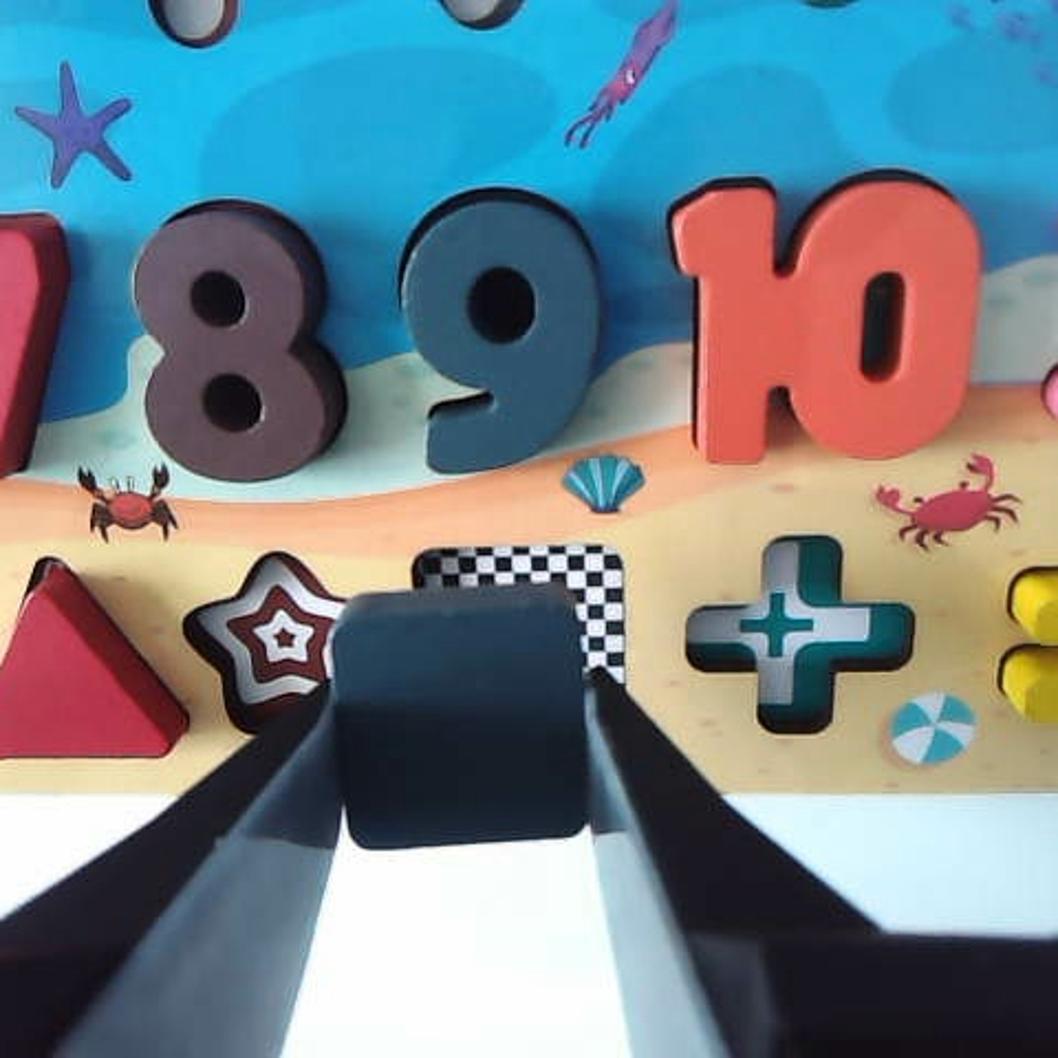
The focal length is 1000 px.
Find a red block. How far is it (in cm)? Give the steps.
Pixel: (73, 693)
Edge pixels: (5, 653), (186, 722)
Span in pixels = sqrt((186 - 5)**2 + (722 - 653)**2) = 194 px
Physical span ~ 3.3 cm
Distance from the camera = focal length * physical span / span in pixels = 1000 * 3.3 / 194 = 17.0 cm
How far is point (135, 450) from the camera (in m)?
0.17
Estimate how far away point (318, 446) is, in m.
0.16
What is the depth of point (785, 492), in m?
0.16
